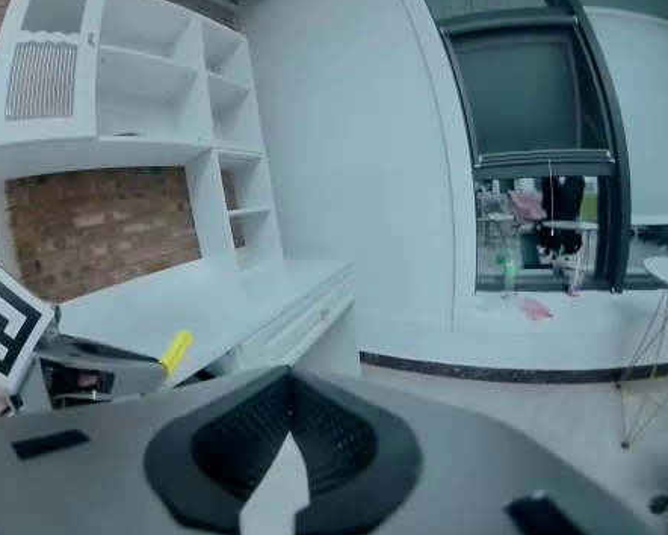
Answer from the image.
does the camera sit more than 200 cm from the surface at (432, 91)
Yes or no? No.
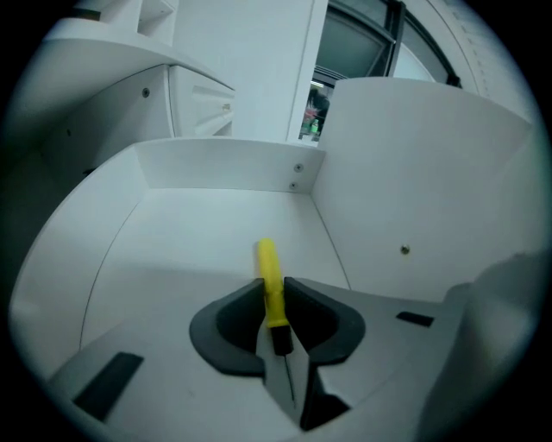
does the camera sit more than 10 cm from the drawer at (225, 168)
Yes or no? Yes.
